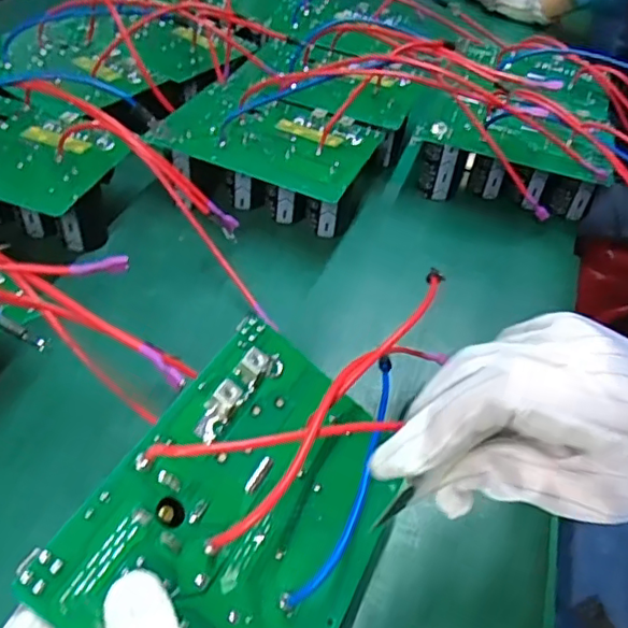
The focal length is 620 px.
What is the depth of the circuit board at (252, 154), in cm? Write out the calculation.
Opposite edges: (148, 133), (353, 215)
Real size ≈ 17.9 cm
Size in the image = √((353 - 148)² + (215 - 133)²) = 221 px
Distance = focal length · real size / size in the image = 620 · 17.9 / 221 = 50.2 cm
